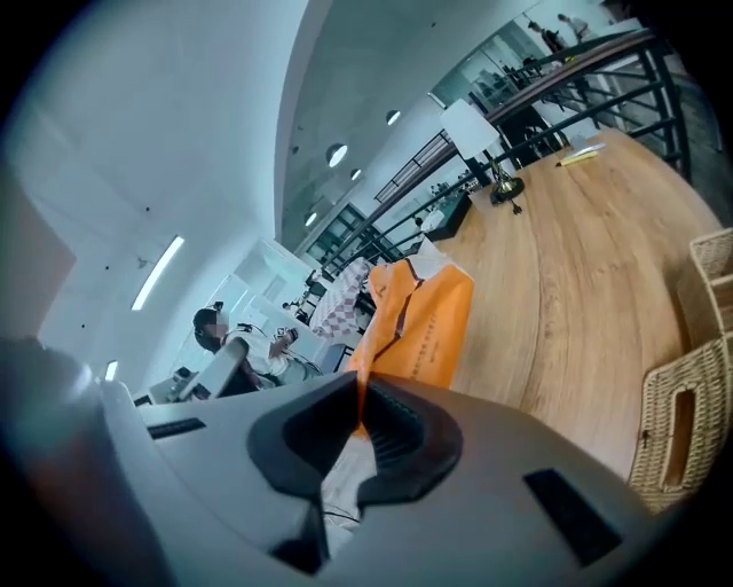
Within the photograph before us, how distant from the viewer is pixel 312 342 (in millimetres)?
3610

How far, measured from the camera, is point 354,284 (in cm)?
158.7

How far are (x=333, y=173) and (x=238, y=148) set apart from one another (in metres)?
5.014

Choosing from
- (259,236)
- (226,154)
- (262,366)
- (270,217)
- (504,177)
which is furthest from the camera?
(259,236)

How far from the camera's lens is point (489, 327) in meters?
0.339

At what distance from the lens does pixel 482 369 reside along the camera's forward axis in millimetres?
296

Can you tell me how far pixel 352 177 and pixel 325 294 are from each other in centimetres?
569.0

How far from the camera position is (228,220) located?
286.4 cm

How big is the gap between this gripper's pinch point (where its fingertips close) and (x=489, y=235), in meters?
0.626

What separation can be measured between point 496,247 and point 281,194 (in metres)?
2.652

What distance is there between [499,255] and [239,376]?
637 millimetres

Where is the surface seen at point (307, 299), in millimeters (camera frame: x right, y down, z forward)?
(-1708, 310, 5036)

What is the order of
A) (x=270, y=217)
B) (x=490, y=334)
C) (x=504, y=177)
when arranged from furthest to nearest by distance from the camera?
(x=270, y=217), (x=504, y=177), (x=490, y=334)

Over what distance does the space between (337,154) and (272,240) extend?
7.073 feet

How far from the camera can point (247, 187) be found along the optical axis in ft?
7.019

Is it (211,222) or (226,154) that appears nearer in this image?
(226,154)

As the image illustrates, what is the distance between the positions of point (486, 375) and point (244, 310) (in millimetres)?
3794

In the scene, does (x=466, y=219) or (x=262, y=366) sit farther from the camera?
(x=262, y=366)

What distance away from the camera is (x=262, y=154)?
4.633 ft

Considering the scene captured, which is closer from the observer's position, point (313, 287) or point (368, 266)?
point (368, 266)

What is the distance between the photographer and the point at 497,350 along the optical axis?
0.964 feet

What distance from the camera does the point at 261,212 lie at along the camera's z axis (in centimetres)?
268.1

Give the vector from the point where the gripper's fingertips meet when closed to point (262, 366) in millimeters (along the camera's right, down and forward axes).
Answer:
(-641, 437, 853)

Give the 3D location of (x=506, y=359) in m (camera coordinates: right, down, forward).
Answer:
(0.275, 0.136, 0.267)

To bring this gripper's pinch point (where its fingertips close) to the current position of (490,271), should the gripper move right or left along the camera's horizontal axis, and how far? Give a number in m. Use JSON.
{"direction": "right", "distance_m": 0.362}

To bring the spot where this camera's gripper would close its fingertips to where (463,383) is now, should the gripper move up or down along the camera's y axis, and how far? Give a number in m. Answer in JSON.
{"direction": "down", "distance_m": 0.146}

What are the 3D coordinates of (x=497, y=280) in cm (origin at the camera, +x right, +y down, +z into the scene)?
(34.8, -2.4, 38.8)
